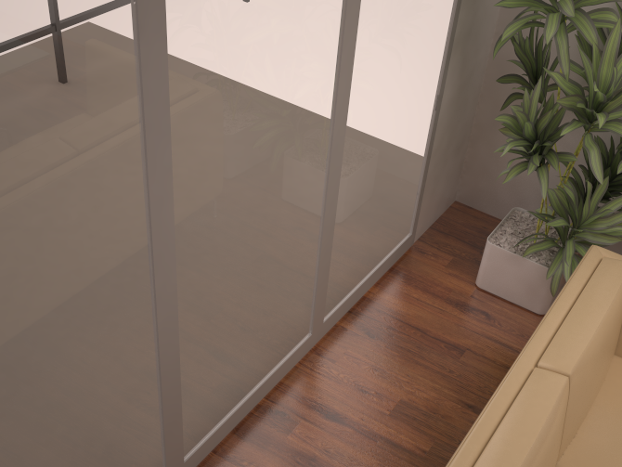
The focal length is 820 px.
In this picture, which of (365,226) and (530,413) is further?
(365,226)

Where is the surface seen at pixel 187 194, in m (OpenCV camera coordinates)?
(-0.37, -0.12, 2.53)

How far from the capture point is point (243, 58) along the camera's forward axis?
2.51m

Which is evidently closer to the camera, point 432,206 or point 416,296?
point 416,296

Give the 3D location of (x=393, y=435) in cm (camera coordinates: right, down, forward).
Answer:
(36, 89, 354)

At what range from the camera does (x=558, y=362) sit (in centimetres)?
280

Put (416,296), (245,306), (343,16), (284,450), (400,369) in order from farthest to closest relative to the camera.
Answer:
1. (416,296)
2. (400,369)
3. (284,450)
4. (245,306)
5. (343,16)

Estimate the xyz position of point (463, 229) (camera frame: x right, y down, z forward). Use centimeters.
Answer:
(91, -2, 485)

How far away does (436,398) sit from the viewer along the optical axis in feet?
12.2

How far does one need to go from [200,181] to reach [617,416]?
1.90 m

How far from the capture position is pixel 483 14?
4.18 m

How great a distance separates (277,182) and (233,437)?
1.18 meters

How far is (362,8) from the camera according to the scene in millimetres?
3034

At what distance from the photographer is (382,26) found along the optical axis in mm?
3226

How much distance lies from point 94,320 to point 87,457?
0.53 meters

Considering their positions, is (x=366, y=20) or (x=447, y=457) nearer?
(x=366, y=20)

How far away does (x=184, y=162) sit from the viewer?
245cm

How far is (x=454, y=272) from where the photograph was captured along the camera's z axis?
4.51m

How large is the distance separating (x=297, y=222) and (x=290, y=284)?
309 millimetres

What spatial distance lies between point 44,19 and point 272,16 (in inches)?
34.8

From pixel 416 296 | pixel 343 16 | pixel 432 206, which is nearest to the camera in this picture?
pixel 343 16

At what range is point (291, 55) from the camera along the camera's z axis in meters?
2.74

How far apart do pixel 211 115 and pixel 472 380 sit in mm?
2026
